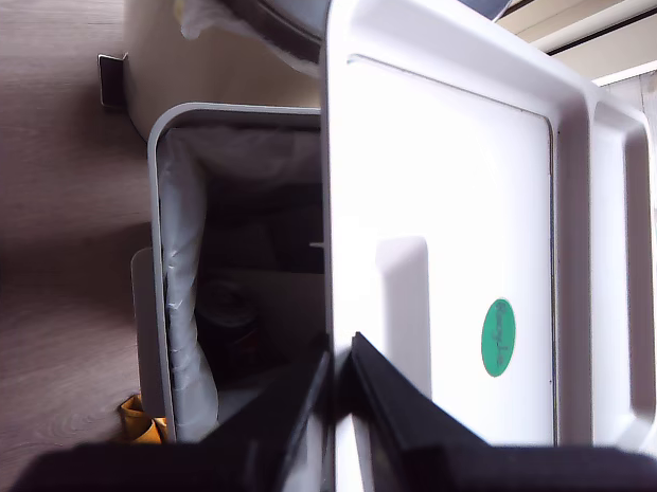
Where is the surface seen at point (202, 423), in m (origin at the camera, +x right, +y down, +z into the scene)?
(-0.074, 0.105, 0.285)

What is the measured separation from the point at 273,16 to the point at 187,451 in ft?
0.971

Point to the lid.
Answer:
(443, 256)

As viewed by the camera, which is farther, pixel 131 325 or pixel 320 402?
pixel 131 325

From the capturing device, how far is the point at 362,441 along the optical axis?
0.105 meters

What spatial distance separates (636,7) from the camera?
0.454m

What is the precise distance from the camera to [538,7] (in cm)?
53.8

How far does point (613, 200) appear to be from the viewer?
27.5 cm

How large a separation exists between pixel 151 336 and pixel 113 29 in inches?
30.16

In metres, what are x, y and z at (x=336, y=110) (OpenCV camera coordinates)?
(0.002, -0.034, 0.120)

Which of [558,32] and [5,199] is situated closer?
[558,32]

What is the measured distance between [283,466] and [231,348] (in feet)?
1.495

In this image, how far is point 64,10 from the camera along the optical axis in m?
0.827

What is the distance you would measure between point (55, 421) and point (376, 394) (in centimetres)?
92.6

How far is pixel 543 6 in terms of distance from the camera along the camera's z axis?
532 mm

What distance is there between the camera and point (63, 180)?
0.833 meters

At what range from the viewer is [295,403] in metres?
0.091

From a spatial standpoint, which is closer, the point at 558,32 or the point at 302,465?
the point at 302,465
